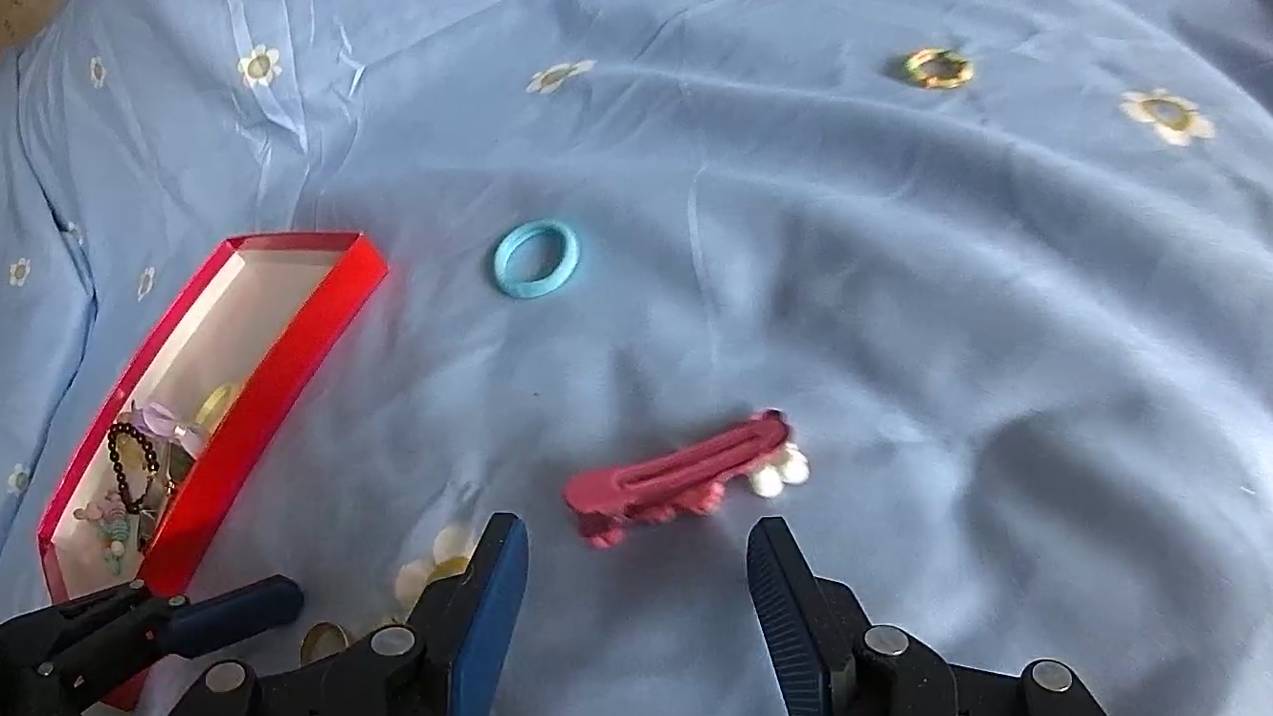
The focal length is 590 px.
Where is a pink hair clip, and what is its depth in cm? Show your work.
Pixel: (676, 475)
Opposite edges: (576, 517), (790, 443)
Size in the image = sqrt((790 - 576)^2 + (517 - 443)^2) = 226 px
Actual size ≈ 5.5 cm
Distance = focal length * actual size / size in the image = 590 * 5.5 / 226 = 14.4 cm
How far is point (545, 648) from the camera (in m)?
0.135
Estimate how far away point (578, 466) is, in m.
0.169
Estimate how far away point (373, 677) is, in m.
0.068
